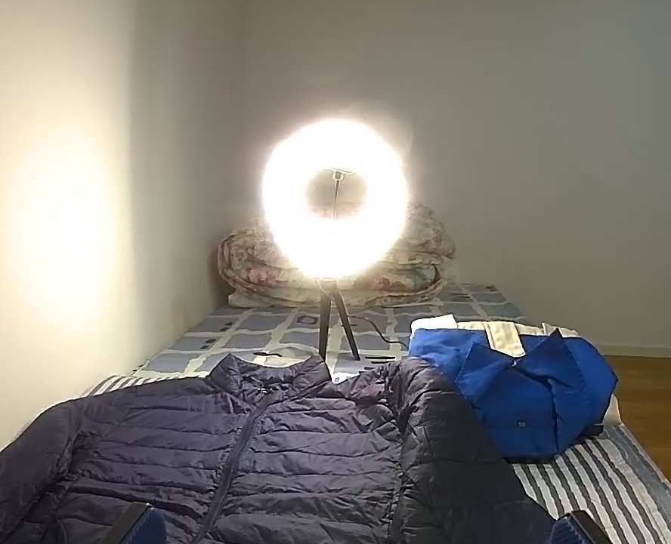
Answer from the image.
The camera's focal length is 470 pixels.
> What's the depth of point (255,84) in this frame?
I'd estimate 1958 mm.
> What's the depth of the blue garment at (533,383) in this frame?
I'd estimate 652 mm.
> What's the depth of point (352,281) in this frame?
I'd estimate 1568 mm.
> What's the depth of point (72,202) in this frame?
I'd estimate 847 mm.
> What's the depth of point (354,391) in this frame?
I'd estimate 770 mm.
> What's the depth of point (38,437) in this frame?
I'd estimate 598 mm.
